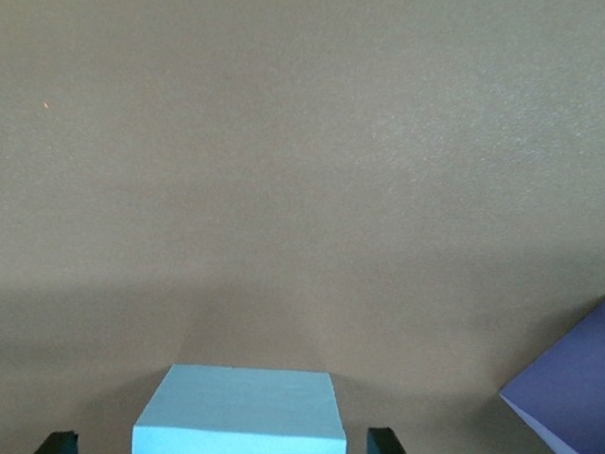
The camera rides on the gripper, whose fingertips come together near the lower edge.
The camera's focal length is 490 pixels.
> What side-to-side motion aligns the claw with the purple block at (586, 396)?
Right by 11.6 cm.
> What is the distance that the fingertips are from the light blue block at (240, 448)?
3.3 cm.
